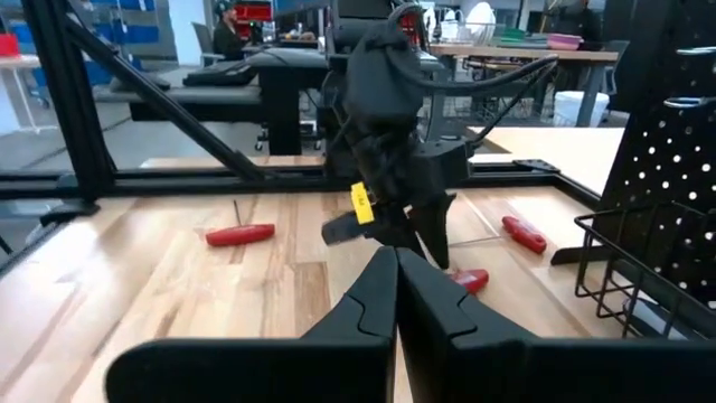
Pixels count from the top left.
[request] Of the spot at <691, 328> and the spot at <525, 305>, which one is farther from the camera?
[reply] spot at <525, 305>
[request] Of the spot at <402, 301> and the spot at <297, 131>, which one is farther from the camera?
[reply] spot at <297, 131>
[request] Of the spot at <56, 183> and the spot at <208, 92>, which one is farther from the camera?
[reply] spot at <208, 92>
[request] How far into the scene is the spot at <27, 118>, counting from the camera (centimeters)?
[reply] 339.3
